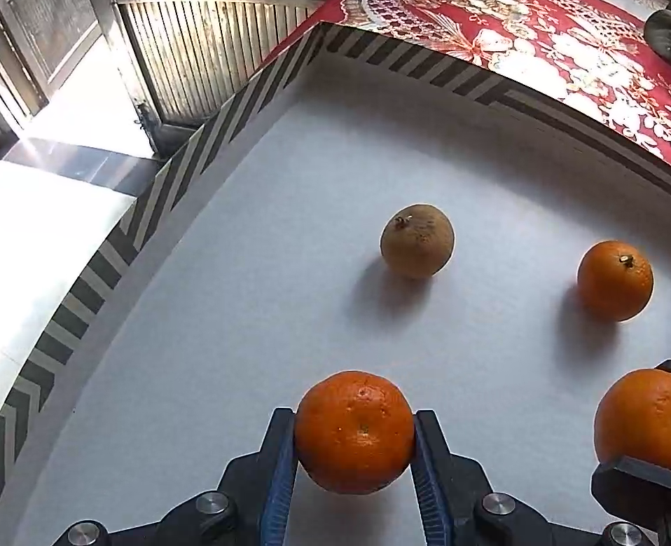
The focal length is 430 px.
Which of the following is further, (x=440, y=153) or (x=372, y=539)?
(x=440, y=153)

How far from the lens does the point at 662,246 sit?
6.84 inches

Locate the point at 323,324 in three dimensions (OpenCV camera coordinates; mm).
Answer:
(-4, 19, 156)

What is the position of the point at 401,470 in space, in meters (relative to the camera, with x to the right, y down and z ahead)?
(0.017, 0.051, 0.103)

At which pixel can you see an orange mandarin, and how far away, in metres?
[354, 431], 0.100 metres

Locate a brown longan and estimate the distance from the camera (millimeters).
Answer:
[418,240], 146 millimeters

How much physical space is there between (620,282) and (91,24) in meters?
2.329

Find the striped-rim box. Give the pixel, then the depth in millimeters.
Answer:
[77, 297], 128 millimeters

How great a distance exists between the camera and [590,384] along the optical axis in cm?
14.4

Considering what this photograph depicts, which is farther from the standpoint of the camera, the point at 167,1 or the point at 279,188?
the point at 167,1

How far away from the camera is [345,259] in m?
0.169

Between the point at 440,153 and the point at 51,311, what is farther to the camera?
the point at 51,311

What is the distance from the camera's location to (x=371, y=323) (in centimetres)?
15.6

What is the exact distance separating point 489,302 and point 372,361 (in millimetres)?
52

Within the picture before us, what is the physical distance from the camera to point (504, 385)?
0.145m

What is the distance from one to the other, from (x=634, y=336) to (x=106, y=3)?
1.129 metres

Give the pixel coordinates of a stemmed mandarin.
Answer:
(614,280)

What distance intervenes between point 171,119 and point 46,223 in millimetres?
537

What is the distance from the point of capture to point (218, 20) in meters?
0.780

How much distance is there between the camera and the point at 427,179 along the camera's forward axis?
0.619 ft

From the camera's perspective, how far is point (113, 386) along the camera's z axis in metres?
0.144
